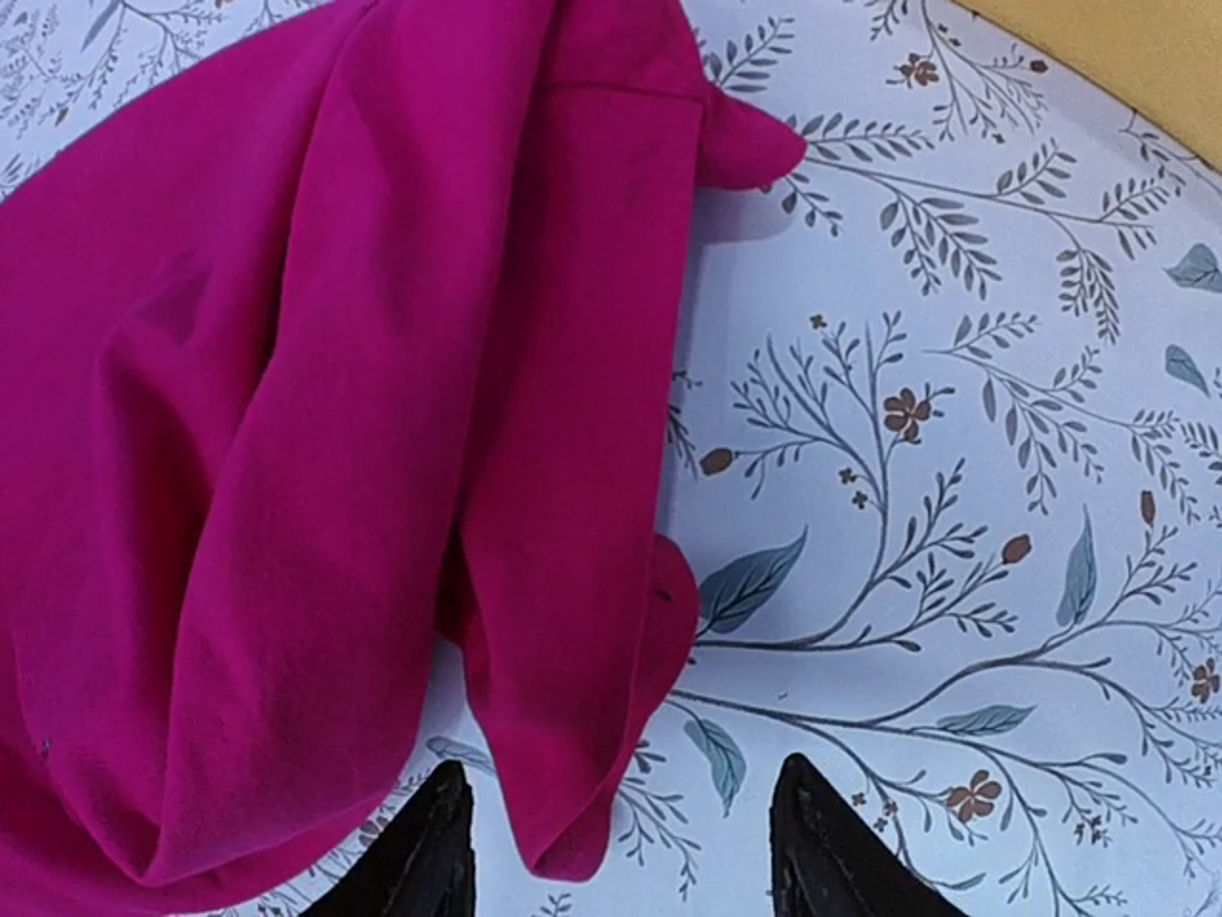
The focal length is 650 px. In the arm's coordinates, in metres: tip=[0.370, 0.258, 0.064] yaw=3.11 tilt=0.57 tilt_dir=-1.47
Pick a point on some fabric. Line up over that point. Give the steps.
Fabric: pixel (461, 316)
Where the gripper would land: (639, 713)
Gap right in the picture ≈ -0.025 m
Gap up in the picture ≈ 0.076 m
Picture right, in the arm's axes = (cos(yaw), sin(yaw)) = (cos(3.11), sin(3.11)) = (-1.000, 0.032)
Picture up, in the arm's axes = (-sin(yaw), cos(yaw)) = (-0.032, -1.000)
Move = gap right * picture right + gap up * picture up = -0.025 * (-1.000, 0.032) + 0.076 * (-0.032, -1.000) = (0.023, -0.077) m
New position = tip + move = (0.370, 0.258) + (0.023, -0.077) = (0.393, 0.181) m
Length of the move = sqrt(0.023^2 + (-0.077)^2) = 0.080 m
Already lined up (within 0.02 m)? 0.080 >= 0.02, so no
